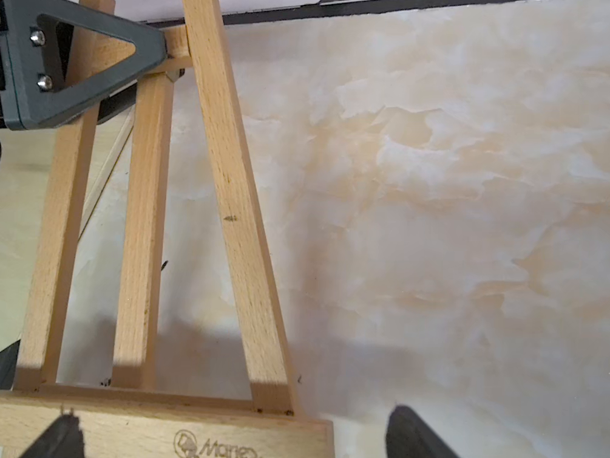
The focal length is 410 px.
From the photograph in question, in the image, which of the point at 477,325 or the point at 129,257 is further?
the point at 477,325

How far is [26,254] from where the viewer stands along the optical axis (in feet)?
0.974

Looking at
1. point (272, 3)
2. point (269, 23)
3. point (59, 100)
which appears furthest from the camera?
point (272, 3)

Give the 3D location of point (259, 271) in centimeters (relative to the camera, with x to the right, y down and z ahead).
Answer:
(-2.1, 1.7, 17.9)

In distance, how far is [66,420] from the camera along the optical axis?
8.6 cm

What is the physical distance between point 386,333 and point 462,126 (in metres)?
0.128

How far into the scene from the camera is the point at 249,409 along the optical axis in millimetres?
174

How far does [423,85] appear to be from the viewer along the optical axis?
0.286m

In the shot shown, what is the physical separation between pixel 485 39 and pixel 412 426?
269 millimetres

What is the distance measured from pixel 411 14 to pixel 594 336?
0.227 m

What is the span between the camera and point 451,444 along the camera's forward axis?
0.200 metres

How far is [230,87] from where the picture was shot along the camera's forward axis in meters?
0.193

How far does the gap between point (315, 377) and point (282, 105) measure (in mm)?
181

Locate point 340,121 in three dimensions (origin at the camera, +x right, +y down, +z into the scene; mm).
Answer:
(22, -70, 288)

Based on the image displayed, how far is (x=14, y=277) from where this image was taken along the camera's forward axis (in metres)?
0.290

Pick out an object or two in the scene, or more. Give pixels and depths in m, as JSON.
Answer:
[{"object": "easel", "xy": [237, 205], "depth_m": 0.183}]

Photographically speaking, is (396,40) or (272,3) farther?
(272,3)

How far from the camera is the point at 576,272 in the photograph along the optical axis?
221mm
